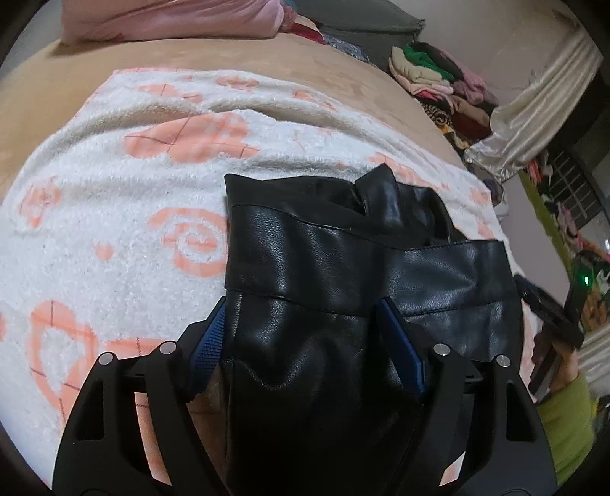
Would you say point <423, 365> is behind point <476, 110>, depth-wise, from the camera's view? Answer yes or no.

No

How far apart are point <476, 110> and point <337, 111> in real space, point to point?

Just about 163.4 cm.

Check the photo: how much farther is point <191, 125> than point <184, 198>?

I'd say 3.1 cm.

Let me know whether point <421, 116> is farther from the camera than 200 cm. Answer yes or no.

No

Depth of point <337, 111> from the viewer?

Maybe 39.2 cm.

